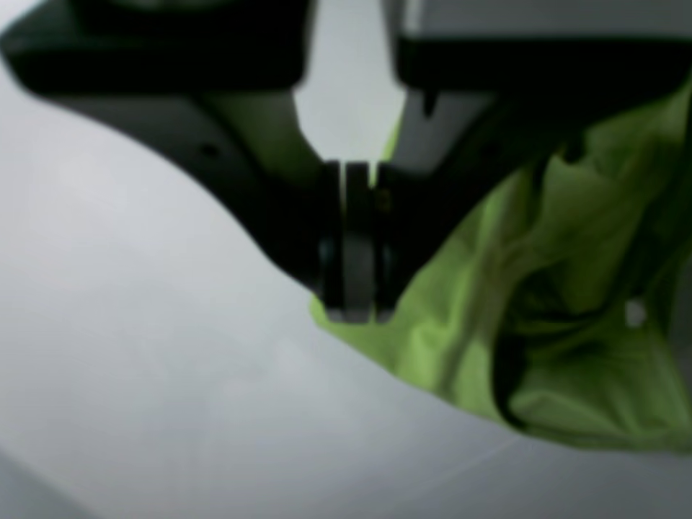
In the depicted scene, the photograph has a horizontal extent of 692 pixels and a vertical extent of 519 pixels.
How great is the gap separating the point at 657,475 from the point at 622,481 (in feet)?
0.099

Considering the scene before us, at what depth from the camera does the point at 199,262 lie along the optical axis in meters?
0.259

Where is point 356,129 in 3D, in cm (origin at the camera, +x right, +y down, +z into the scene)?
(0.6, -7.8, 22.9)

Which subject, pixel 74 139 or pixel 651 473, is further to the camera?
pixel 651 473

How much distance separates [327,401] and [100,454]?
7.48 inches

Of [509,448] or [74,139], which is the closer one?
[74,139]

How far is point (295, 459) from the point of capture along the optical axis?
322 millimetres

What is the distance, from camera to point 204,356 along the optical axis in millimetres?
286

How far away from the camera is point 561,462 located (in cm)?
32.5

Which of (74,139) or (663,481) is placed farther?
(663,481)

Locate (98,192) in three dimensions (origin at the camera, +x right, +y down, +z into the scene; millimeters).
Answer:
(-153, -41, 242)

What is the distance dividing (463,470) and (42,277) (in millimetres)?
351

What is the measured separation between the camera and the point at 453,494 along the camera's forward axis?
337 mm

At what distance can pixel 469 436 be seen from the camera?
316 mm

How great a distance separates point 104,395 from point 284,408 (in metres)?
0.135

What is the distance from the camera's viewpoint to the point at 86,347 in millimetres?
282

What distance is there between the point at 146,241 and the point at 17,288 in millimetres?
98

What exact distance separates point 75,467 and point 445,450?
1.003 ft

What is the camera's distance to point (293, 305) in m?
0.273

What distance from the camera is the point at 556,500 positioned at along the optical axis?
0.339 metres

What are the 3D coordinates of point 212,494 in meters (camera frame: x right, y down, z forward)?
(-0.114, 0.201, 0.333)
